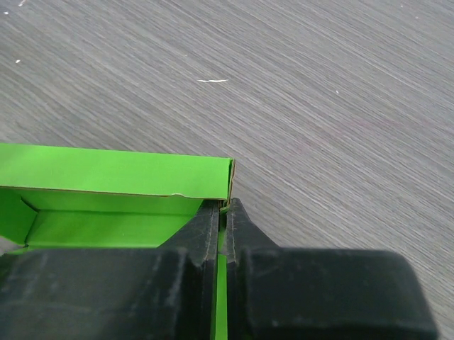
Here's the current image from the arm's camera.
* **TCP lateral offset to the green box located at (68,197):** Left: 8.9 centimeters.
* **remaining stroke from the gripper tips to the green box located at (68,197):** 0.6 centimeters.
